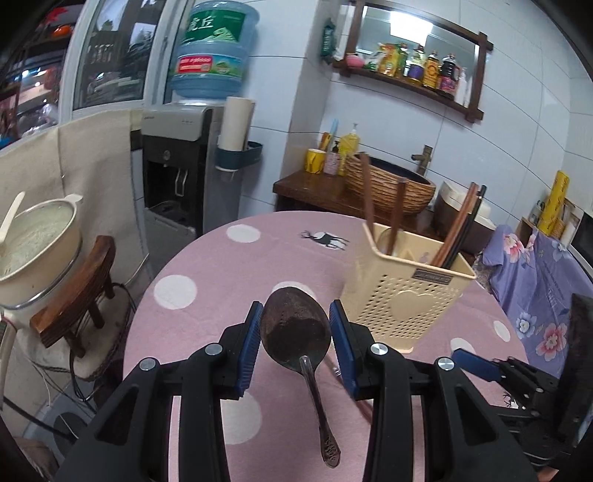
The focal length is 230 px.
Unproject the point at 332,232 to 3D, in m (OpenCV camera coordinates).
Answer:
(0.086, -0.040, 0.547)

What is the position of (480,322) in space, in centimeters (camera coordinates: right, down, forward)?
(39.7, 15.9, 35.3)

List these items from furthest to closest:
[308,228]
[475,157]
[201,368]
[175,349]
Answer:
[475,157], [308,228], [175,349], [201,368]

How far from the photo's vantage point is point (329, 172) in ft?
3.291

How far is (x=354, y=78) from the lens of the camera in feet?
2.820

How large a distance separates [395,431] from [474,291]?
1.965 ft

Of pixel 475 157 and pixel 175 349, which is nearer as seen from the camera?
pixel 175 349

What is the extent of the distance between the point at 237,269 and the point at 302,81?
0.700 metres

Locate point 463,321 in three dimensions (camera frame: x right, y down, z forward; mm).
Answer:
(337, 146, 352)

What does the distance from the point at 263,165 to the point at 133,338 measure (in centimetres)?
75.9

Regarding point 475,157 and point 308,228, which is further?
point 475,157

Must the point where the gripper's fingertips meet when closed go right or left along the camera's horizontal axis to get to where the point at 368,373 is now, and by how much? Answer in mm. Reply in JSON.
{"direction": "right", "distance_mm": 26}

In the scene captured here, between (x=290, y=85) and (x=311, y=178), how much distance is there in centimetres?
39.4

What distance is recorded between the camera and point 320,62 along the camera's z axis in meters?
0.702

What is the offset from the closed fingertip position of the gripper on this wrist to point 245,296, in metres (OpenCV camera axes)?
(-0.076, 0.035, 0.194)

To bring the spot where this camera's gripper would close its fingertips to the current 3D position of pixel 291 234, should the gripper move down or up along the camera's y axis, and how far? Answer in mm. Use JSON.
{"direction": "up", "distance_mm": 65}

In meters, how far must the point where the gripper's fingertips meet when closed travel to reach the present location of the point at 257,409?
0.151

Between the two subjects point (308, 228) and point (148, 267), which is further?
point (148, 267)

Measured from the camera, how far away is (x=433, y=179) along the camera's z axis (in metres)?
0.963

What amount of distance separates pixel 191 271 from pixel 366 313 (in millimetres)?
272

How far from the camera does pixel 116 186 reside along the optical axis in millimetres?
612

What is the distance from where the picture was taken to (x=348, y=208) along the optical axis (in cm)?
72.6

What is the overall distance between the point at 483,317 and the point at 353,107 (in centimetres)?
103.3

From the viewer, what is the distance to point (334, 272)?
1.361 ft

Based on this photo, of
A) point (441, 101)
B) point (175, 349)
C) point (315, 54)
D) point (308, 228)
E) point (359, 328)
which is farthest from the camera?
point (441, 101)

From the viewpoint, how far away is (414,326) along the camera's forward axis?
253 mm

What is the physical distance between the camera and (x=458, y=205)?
0.582m
